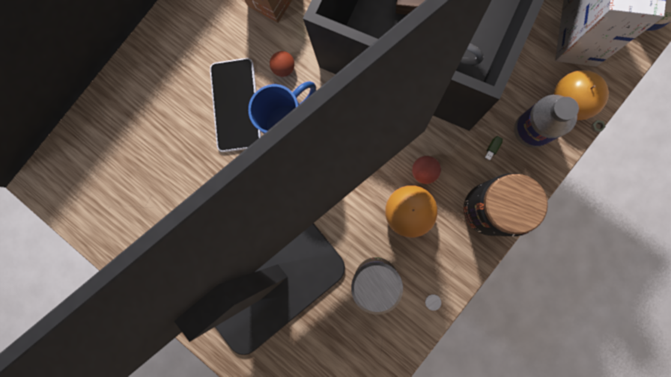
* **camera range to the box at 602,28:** 581 mm
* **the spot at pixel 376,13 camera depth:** 729 mm
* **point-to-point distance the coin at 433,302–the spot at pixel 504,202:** 207 mm
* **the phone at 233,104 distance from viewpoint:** 730 mm
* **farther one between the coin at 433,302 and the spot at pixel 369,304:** the coin at 433,302
